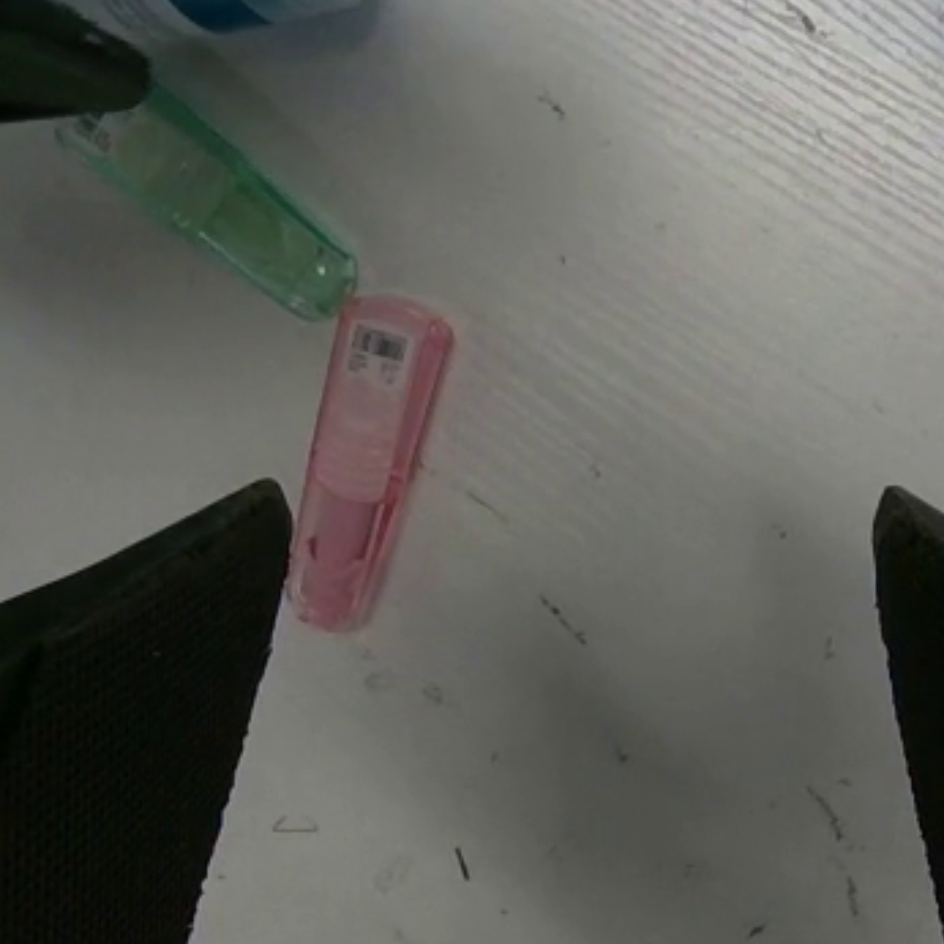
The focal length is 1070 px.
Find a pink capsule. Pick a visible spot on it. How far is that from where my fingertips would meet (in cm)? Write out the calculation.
Where the fingertips would meet: pixel (577, 509), depth ≈ 14.9 cm
Pink capsule: pixel (375, 462), depth ≈ 25.8 cm
Forward = object depth - fingertip depth = 25.8 - 14.9 = 10.9 cm
Right of the fingertips ≈ -5.3 cm
Down from the fingertips ≈ 0.1 cm
Straight-line distance = sqrt(forward^2 + right^2 + down^2) = sqrt(10.9^2 + (-5.3)^2 + 0.1^2) = 12.1 cm
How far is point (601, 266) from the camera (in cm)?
25.7
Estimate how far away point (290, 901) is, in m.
0.286
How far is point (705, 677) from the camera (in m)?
0.262
